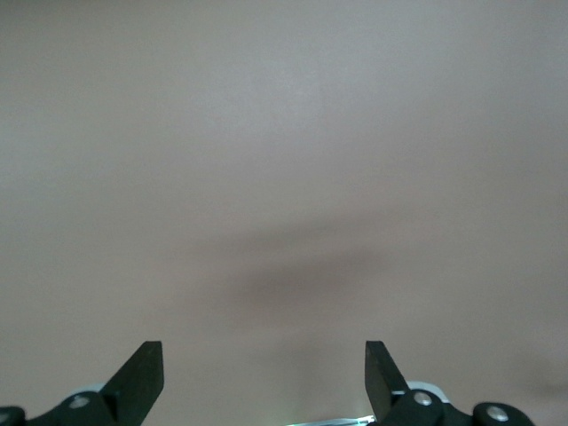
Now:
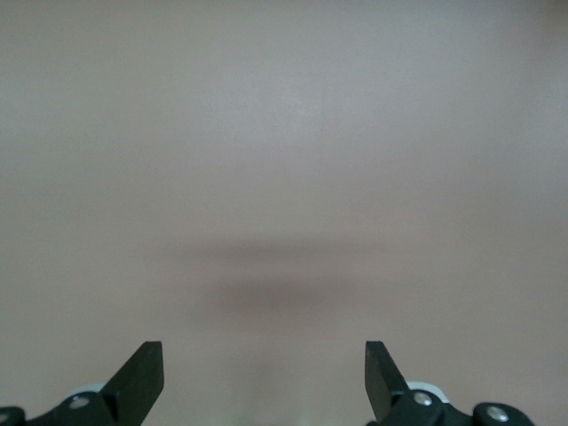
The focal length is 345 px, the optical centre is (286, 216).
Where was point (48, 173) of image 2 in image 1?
[58, 201]
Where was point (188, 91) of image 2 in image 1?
[179, 93]
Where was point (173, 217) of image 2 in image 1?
[188, 224]
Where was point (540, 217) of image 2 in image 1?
out of view
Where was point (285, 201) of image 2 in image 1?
[298, 189]
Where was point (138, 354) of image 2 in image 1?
on the gripper
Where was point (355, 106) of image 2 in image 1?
[354, 76]
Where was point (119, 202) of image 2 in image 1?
[132, 218]
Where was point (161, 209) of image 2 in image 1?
[175, 217]
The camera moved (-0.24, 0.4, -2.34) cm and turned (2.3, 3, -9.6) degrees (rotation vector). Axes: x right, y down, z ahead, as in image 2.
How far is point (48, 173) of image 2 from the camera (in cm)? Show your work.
In image 1: (58, 201)
Lens distortion: small
With the camera's turn undone = (58, 201) rotated by (-2.3, -3, 9.6) degrees = (37, 174)
Shift in x = 37 - 48 = -11 px
Pixels from centre = 37 - 286 = -249 px
Depth = (focal length * move right - pixels from centre * move ahead) / shift = (345 * (-0.24) - (-249) * (-2.34)) / (-11) = (-82.8 - 582.66) / (-11) = -665.46 / (-11) = 60.5 cm
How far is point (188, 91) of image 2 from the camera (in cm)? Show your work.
In image 1: (179, 93)
Lens distortion: small
With the camera's turn undone = (179, 93) rotated by (-2.3, -3, 9.6) degrees = (182, 89)
Shift in x = 182 - 188 = -6 px, too small to triangulate
Estimated depth: about 58.5 cm
